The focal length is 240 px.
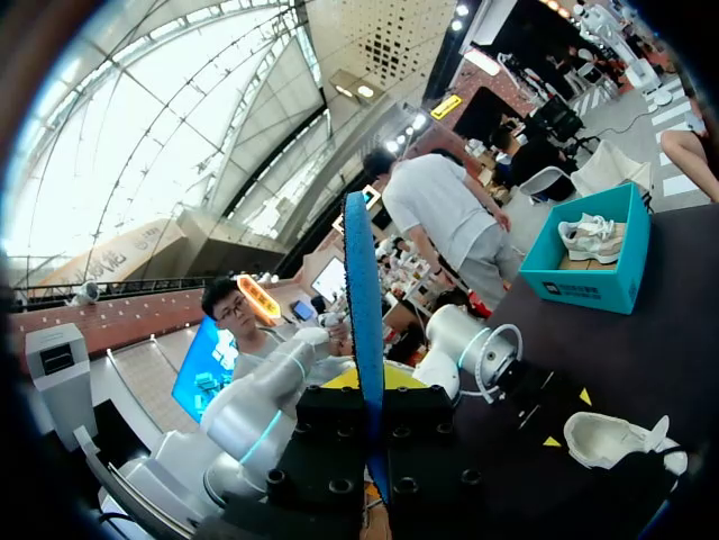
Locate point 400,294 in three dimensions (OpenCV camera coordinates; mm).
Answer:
(292, 208, 2811)

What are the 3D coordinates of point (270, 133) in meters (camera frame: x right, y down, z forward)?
(-2.502, -3.388, 4.442)

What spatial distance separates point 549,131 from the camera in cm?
229.5

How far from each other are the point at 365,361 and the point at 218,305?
0.906m

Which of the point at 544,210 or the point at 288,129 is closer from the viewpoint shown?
the point at 544,210

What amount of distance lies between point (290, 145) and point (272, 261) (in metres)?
3.520

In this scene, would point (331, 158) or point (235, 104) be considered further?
point (331, 158)

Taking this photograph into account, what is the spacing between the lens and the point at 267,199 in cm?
577.7

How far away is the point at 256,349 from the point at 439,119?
20.564 feet

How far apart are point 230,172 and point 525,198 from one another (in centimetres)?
594.2

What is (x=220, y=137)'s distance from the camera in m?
3.412

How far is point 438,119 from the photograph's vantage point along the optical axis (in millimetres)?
4893

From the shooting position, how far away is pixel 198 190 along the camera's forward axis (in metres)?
3.789

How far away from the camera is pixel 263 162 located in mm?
4963

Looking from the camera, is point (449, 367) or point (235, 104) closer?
point (449, 367)

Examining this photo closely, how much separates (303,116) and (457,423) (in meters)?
6.610

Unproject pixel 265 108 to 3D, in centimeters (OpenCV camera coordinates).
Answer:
(-239.6, -364.8, 376.4)

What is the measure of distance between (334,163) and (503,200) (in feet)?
14.867

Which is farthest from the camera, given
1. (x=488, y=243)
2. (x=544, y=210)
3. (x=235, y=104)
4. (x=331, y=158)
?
(x=331, y=158)

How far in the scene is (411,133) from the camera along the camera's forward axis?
5.642 m

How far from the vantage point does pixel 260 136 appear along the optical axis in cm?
428.0

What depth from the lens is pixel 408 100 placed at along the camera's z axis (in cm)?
505.8

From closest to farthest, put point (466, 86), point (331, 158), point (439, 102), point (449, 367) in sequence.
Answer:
point (449, 367) < point (466, 86) < point (439, 102) < point (331, 158)
